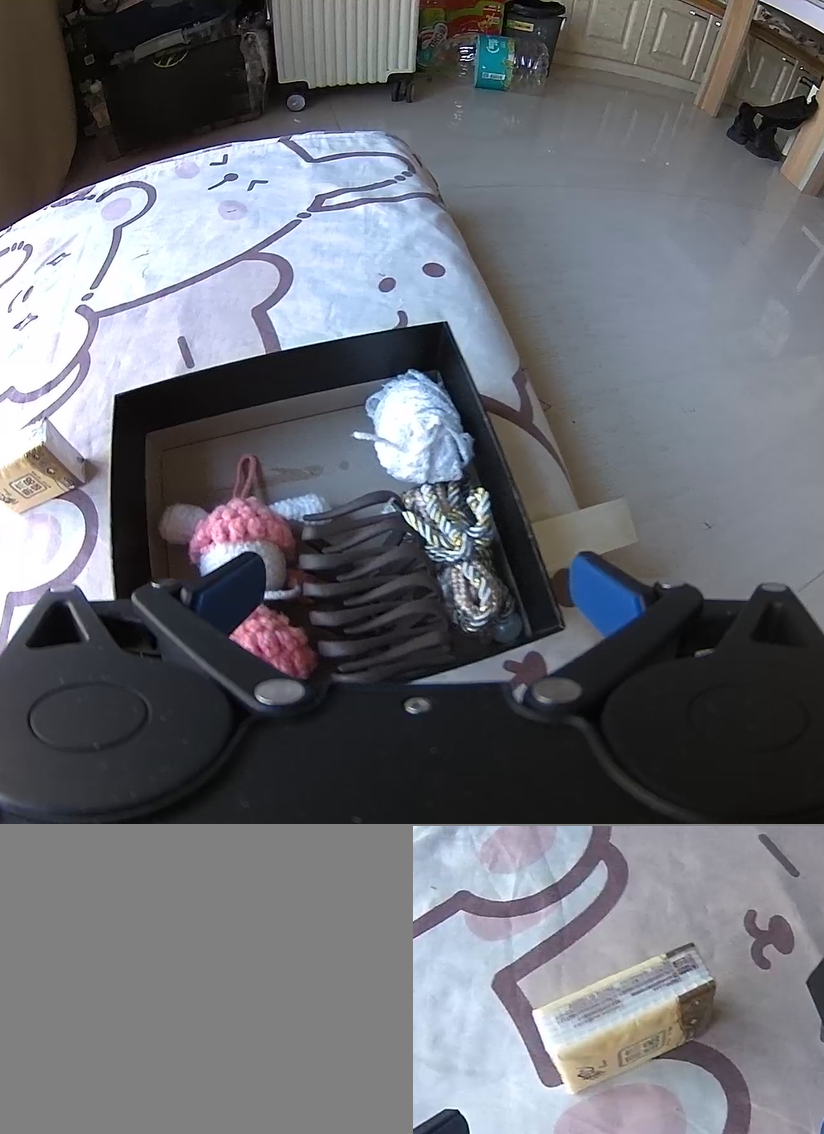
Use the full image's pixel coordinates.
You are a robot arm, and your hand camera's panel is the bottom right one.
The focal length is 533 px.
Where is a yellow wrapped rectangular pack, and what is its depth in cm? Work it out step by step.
Location: (629, 1024)
Endpoints: (548, 1054), (715, 981)
Size in the image = sqrt((715 - 548)**2 + (1054 - 981)**2) = 182 px
Real size ~ 7.5 cm
Depth = focal length * real size / size in the image = 533 * 7.5 / 182 = 22.0 cm
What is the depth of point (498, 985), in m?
0.273
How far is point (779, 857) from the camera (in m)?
0.314
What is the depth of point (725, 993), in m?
0.277
